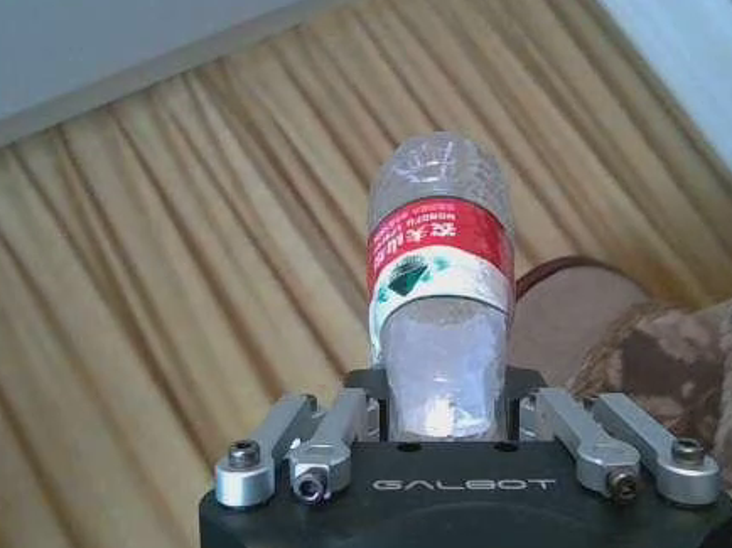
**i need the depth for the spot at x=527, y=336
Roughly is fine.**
178 cm

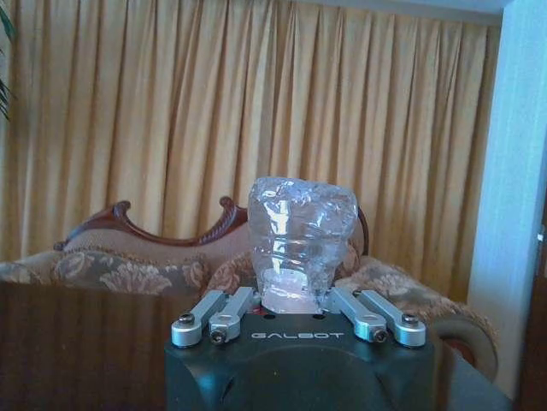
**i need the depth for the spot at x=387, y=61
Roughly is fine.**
239 cm

